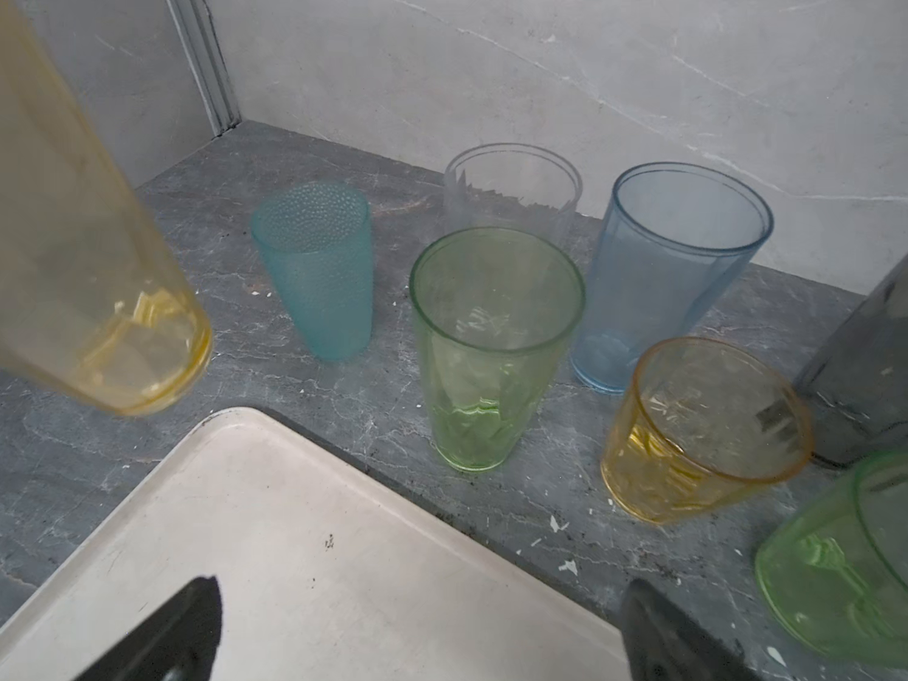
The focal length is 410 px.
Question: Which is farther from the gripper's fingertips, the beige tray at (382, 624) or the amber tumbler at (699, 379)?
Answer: The amber tumbler.

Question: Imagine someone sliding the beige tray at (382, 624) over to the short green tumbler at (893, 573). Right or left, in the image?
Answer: Right.

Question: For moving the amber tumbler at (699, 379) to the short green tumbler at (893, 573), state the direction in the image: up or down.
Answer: Down.

